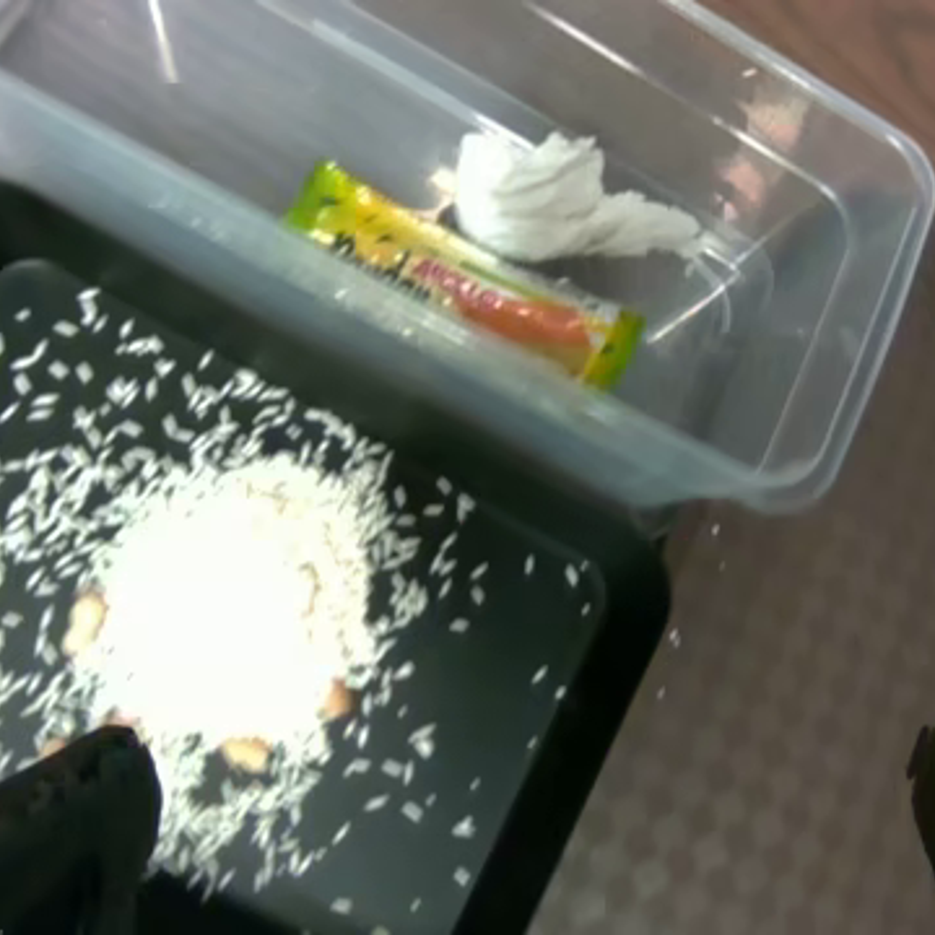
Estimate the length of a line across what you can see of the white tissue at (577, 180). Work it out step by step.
Actual size ≈ 4.1 cm
Edge pixels: (577, 141), (577, 253)
Size in the image = 253 - 141 = 112 px
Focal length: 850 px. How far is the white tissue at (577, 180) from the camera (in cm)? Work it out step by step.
Depth = focal length · actual size / size in the image = 850 · 4.1 / 112 = 31.1 cm
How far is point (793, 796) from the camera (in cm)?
32.4
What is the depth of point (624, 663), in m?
0.305
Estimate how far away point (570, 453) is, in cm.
28.8
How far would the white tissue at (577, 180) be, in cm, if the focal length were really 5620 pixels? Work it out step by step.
Depth = focal length · actual size / size in the image = 5620 · 4.1 / 112 = 205.7 cm
